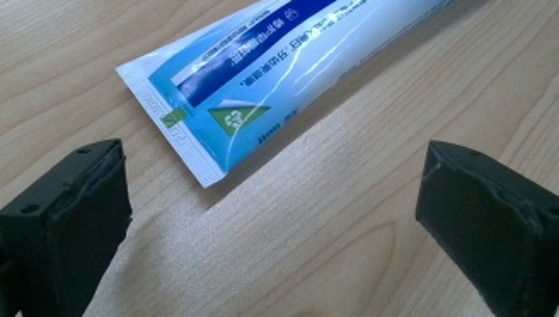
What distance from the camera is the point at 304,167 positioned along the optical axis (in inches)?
5.28

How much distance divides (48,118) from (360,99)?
119mm

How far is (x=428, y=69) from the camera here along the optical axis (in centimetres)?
16.6

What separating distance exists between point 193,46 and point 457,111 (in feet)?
0.356

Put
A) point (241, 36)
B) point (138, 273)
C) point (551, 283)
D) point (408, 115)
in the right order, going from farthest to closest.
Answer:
point (408, 115) → point (241, 36) → point (138, 273) → point (551, 283)

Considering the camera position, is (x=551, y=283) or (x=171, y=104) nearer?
(x=551, y=283)

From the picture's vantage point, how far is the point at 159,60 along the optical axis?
0.133 metres

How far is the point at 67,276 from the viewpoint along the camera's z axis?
6.7cm

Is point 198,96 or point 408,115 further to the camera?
point 408,115

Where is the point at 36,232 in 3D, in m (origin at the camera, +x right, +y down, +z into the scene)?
(-0.043, 0.013, 0.061)

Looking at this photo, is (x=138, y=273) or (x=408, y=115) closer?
(x=138, y=273)

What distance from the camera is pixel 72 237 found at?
0.226ft

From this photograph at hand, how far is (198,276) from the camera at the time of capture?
0.111m

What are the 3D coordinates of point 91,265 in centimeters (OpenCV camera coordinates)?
(-4.1, 2.3, 7.7)

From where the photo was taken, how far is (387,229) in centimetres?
12.8

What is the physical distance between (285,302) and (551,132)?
131 mm

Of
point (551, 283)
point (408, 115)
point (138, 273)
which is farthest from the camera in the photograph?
point (408, 115)

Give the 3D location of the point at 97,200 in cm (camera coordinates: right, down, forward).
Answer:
(-4.1, 0.9, 7.9)

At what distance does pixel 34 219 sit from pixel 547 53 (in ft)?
0.700

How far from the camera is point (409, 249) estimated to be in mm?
126

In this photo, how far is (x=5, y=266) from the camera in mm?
62

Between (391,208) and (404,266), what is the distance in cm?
2.0

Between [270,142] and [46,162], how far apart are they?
7.8 centimetres
